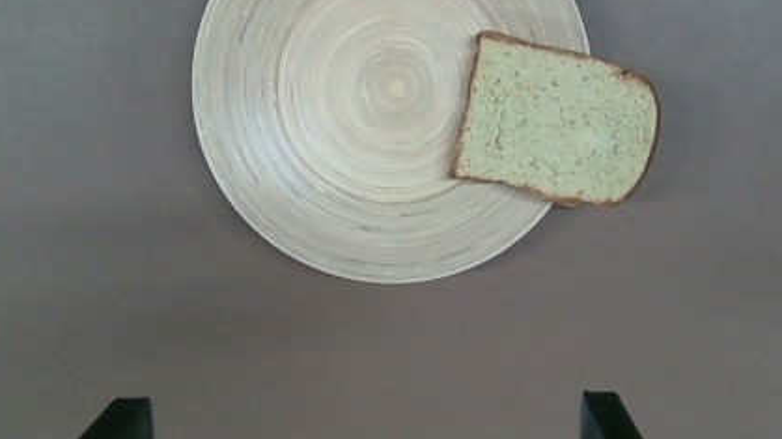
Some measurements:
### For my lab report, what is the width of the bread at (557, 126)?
14.0 cm

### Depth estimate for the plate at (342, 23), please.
56.8 cm

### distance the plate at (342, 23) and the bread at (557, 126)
18.4 cm

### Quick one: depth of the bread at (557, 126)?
53.2 cm

